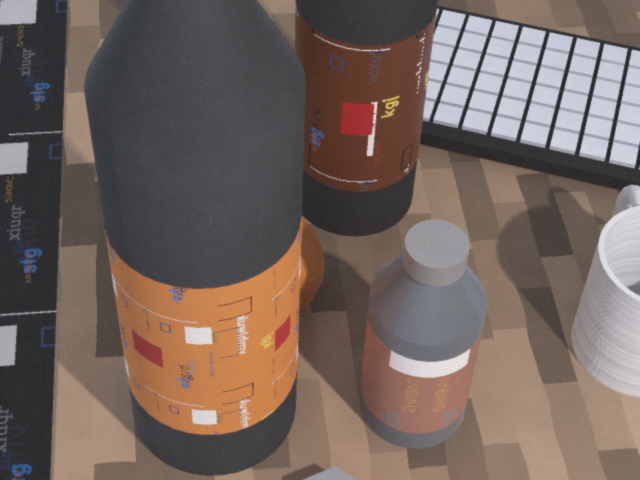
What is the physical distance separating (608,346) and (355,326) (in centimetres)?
14.1

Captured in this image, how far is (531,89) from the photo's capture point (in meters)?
0.82

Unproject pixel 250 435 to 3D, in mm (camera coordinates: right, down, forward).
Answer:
(-35, 98, 619)

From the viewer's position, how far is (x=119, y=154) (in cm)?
47.4

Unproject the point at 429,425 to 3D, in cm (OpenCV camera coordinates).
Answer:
(5.7, 9.6, 63.7)

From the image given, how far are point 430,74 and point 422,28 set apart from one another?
180 mm

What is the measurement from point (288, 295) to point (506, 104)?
0.30m

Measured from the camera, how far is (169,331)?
0.55 meters

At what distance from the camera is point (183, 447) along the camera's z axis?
2.038 ft

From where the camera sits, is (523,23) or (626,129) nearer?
(626,129)

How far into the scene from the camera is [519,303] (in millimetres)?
719

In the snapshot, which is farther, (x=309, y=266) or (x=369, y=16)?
(x=309, y=266)

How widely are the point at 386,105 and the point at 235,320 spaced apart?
183 millimetres

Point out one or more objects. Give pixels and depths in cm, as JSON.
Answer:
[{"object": "mug", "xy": [612, 303], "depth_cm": 64.1}]

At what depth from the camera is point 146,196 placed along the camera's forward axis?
0.48 metres

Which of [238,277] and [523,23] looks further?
[523,23]

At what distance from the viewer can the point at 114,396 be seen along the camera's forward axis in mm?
669

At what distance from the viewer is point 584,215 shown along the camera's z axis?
0.77 meters
